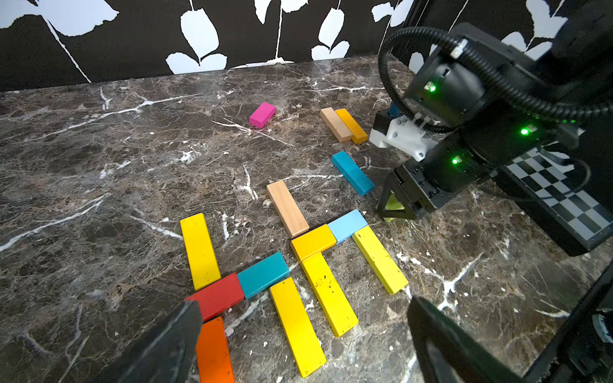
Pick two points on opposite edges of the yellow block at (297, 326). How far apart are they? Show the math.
True size ≈ 2.9 cm
Edges: (285, 332), (310, 322)
Size in pixels = √((310 - 285)² + (332 - 322)²) = 27 px
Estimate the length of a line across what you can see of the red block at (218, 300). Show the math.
True size ≈ 3.2 cm
Edges: (209, 285), (224, 310)
Size in pixels = √((224 - 209)² + (310 - 285)²) = 29 px
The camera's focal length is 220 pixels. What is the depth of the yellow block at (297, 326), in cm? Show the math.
Distance = focal length · true size / size in pixels = 220 · 2.9 / 27 = 23.6 cm
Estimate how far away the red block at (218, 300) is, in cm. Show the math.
Distance = focal length · true size / size in pixels = 220 · 3.2 / 29 = 24.3 cm
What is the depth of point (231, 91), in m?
0.49
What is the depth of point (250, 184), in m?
0.35
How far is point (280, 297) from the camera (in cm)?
25.6
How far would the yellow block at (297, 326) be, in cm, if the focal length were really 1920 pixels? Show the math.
Distance = focal length · true size / size in pixels = 1920 · 2.9 / 27 = 206.2 cm
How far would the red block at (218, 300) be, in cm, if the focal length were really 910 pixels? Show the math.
Distance = focal length · true size / size in pixels = 910 · 3.2 / 29 = 100.4 cm
